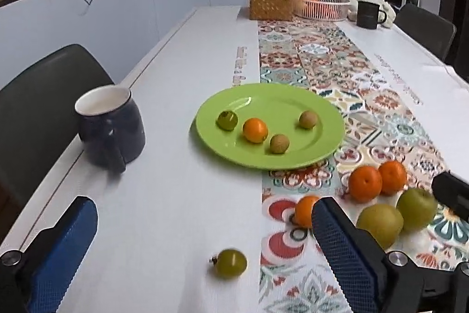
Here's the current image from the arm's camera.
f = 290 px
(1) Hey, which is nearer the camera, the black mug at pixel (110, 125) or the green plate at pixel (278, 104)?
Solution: the black mug
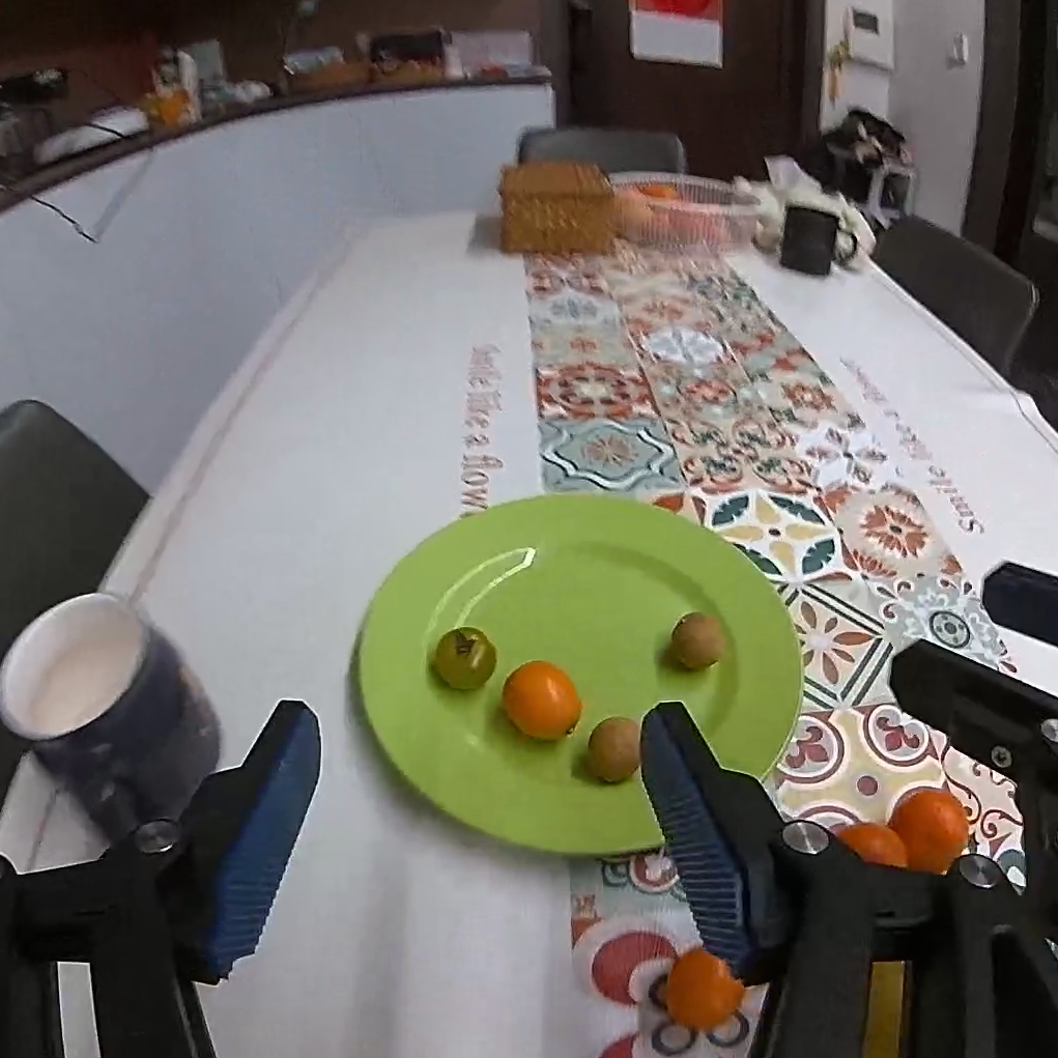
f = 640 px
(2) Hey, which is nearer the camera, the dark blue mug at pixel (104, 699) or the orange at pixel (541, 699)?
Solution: the dark blue mug
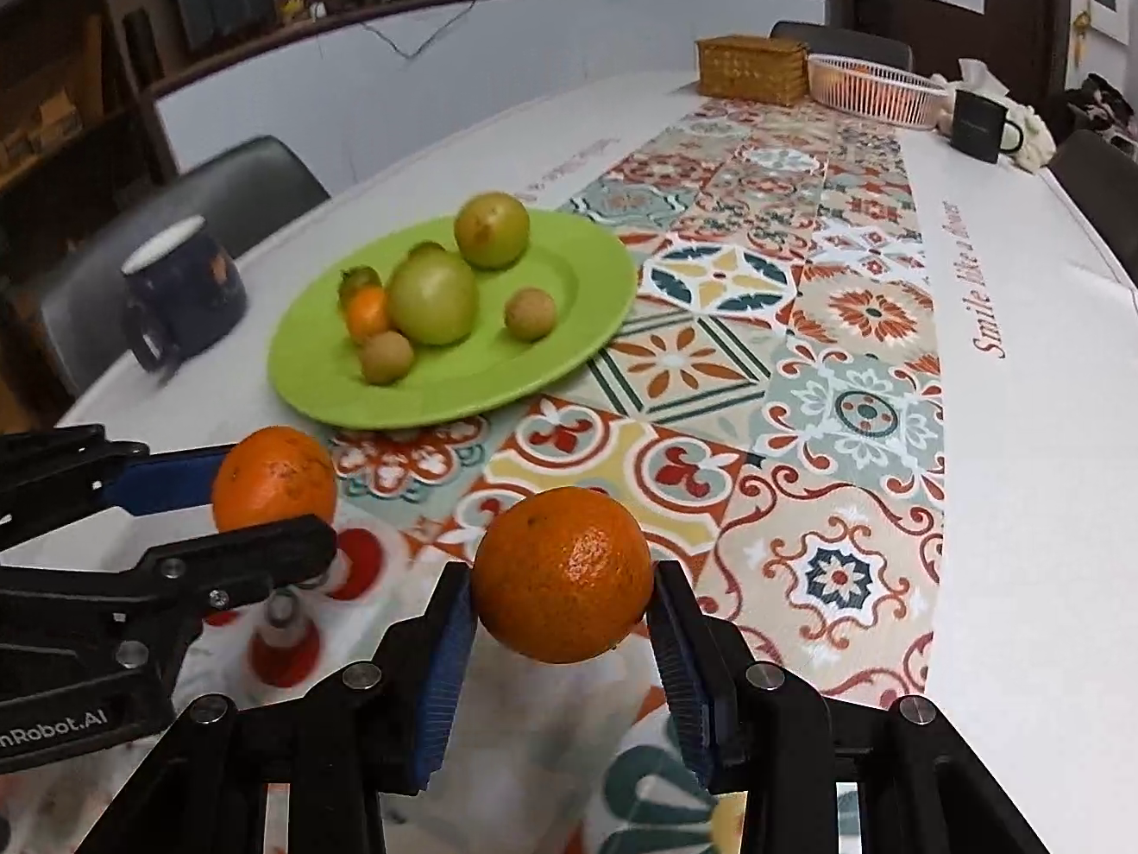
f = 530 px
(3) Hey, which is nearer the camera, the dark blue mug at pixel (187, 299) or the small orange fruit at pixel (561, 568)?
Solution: the small orange fruit
